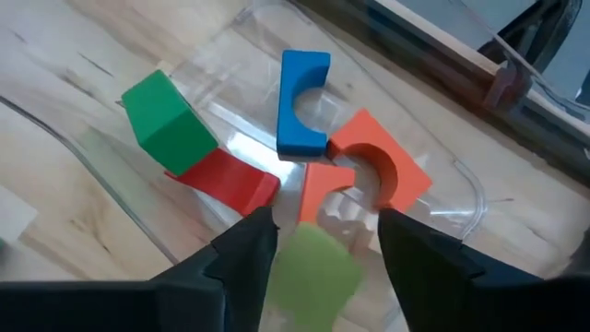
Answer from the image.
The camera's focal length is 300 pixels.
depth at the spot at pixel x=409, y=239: 0.079 metres
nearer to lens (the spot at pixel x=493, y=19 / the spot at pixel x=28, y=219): The spot at pixel x=28, y=219
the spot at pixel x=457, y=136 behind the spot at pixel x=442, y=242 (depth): 0.142 metres
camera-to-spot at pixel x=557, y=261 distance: 0.203 metres
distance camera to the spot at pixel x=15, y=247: 0.192 metres
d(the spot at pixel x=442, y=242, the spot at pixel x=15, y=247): 0.252 metres
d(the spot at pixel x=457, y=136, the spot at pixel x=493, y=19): 0.097 metres
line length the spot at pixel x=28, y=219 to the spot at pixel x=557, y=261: 0.357 metres
